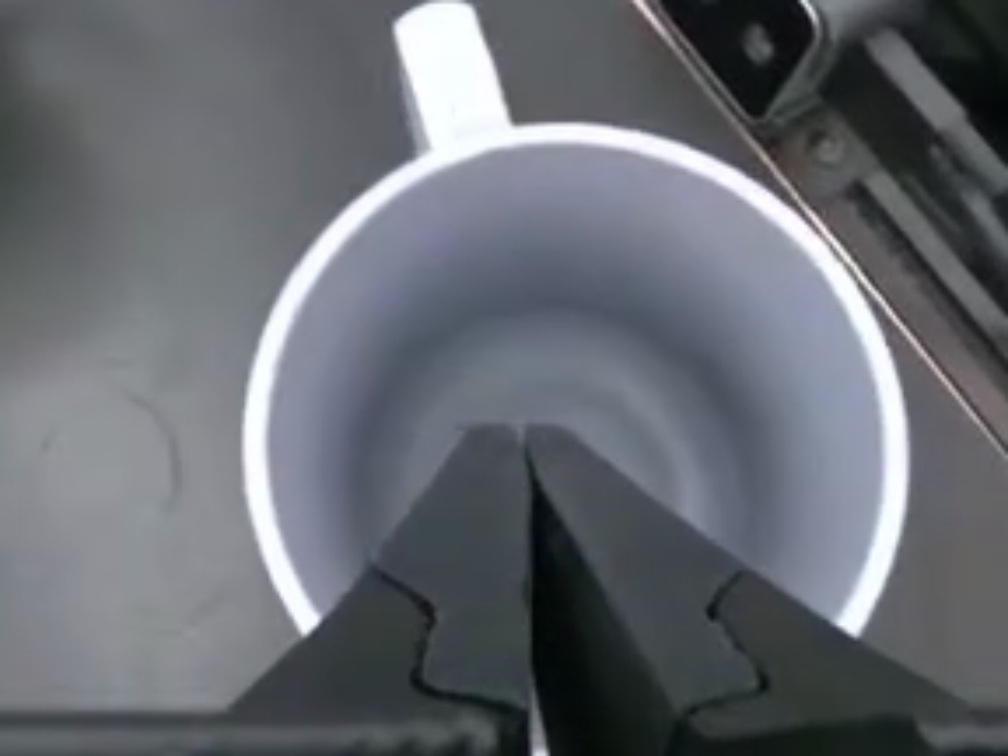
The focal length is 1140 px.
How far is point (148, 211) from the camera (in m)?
0.259
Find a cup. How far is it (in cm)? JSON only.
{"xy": [568, 278], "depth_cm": 20.4}
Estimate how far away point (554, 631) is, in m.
0.086
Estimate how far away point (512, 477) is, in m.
0.091
